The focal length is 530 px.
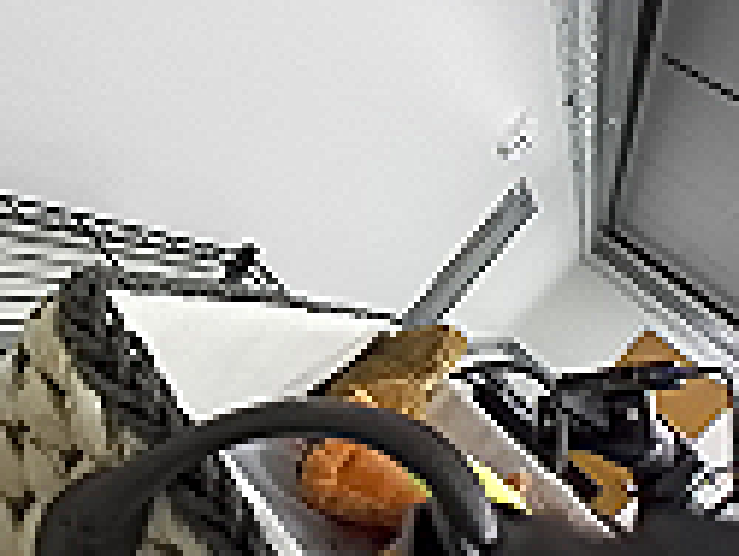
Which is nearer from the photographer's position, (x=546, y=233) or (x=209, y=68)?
(x=209, y=68)

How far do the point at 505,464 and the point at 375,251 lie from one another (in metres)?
0.971

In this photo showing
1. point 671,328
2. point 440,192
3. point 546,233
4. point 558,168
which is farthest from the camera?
point 671,328

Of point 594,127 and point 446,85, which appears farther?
point 594,127

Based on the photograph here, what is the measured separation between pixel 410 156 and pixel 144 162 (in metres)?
0.634

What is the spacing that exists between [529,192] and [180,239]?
4.964ft

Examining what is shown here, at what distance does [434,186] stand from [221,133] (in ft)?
2.373

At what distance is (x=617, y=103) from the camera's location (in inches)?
74.10

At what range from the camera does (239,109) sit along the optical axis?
0.743m

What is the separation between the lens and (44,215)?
2.030 feet

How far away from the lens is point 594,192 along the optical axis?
2676 mm

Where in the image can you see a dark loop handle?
(292,446)

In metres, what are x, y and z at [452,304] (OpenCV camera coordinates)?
(0.360, 0.117, 2.321)

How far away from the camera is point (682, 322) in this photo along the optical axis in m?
3.928

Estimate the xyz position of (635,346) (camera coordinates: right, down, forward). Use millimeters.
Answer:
(1990, 512, 4003)

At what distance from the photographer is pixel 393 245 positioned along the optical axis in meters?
1.439

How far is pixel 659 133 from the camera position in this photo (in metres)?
2.486

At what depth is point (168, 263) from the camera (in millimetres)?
817
